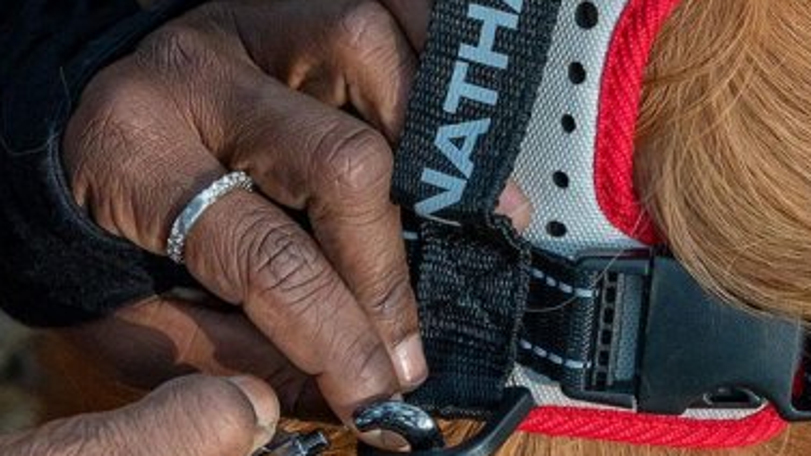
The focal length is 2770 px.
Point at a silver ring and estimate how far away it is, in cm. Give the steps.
Location: (203, 207)
Opposite edges: (164, 248), (239, 173)
Span in the image = √((239 − 164)² + (248 − 173)²) = 106 px
Real span ≈ 2.2 cm
Depth = focal length × real span ÷ span in the image = 2770 × 2.2 ÷ 106 = 57.5 cm
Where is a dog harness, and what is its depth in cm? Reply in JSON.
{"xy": [581, 54], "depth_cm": 55.2}
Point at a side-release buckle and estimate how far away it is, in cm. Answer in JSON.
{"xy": [685, 343], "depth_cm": 56.8}
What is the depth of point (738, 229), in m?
0.566
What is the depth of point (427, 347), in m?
0.578
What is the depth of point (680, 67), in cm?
56.0
